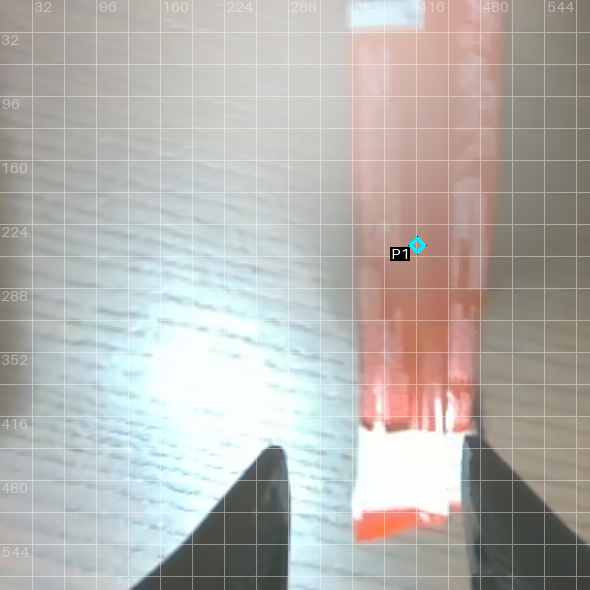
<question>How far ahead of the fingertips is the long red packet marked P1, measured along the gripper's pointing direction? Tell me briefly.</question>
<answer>Still 1.2 in.</answer>
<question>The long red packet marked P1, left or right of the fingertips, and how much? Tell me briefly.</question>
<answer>About 0.4 in right, I think.</answer>
